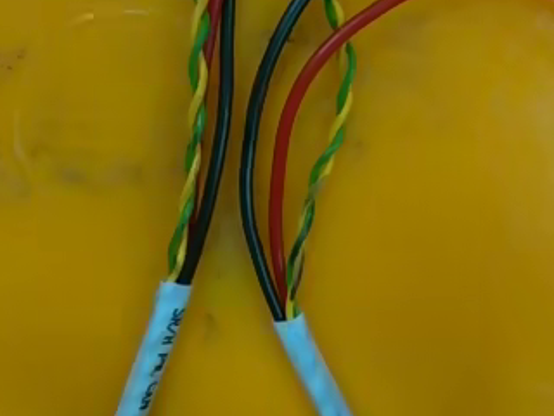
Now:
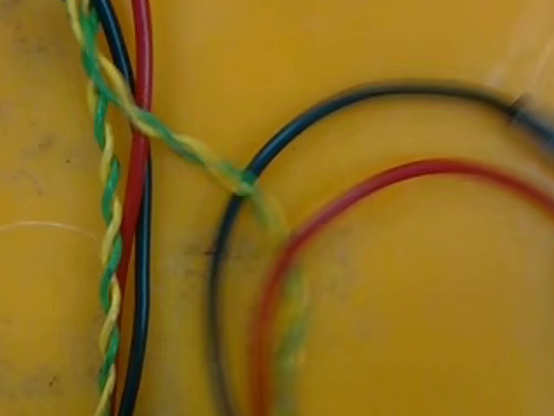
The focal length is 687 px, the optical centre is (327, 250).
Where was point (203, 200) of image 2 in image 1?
out of view
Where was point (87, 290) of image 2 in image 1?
[173, 77]
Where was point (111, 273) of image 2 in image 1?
[199, 48]
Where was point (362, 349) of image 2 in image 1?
[434, 139]
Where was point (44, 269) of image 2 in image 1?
[132, 56]
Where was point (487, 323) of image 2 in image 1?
[552, 115]
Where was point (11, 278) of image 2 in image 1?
[101, 65]
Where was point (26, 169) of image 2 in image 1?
out of view
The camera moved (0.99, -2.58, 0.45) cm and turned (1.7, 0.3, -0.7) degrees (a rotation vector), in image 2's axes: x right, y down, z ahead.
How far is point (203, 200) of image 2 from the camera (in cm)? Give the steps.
In image 1: out of view, so can't triangulate
Depth ≈ 8.6 cm
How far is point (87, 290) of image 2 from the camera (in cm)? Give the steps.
In image 1: (173, 77)
Lens distortion: small
Corrected for the turn = (173, 77) rotated by (-1.7, -0.3, 0.7) degrees = (172, 96)
Shift in y = 96 − 290 = -194 px
Pixels from centre = 96 − 250 = -154 px
Depth = (focal length × move down − pixels from centre × move ahead) ÷ shift = (687 × (-2.58) − (-154) × 0.45) ÷ (-194) = (-1772.46 − (-69.3)) ÷ (-194) = -1703.16 ÷ (-194) = 8.8 cm
